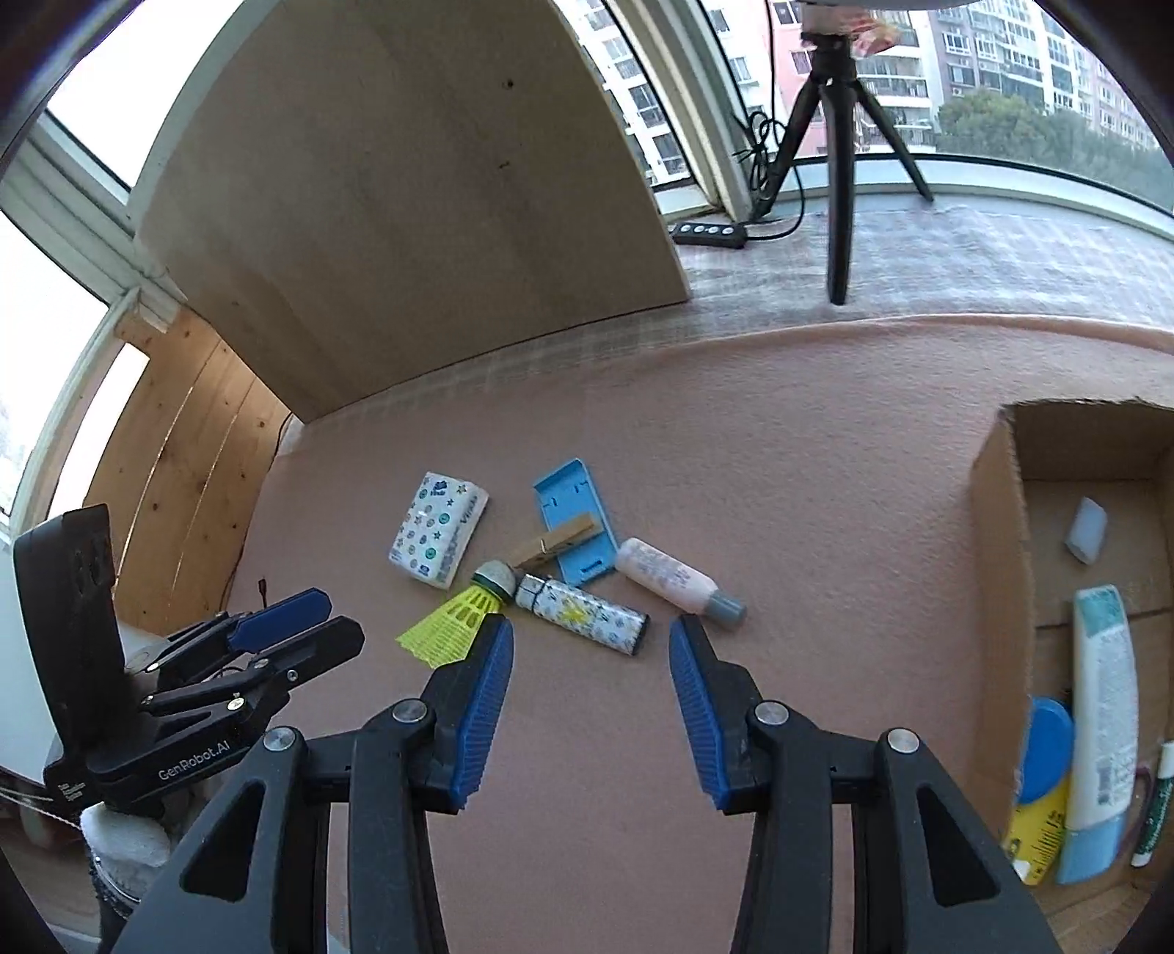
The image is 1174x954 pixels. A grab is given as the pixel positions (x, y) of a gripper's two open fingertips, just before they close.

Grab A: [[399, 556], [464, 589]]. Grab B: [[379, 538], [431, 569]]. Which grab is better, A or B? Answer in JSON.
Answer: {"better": "A", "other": "finger_hits_object"}

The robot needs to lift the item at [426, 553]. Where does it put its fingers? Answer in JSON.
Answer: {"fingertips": [[418, 585], [483, 481]]}

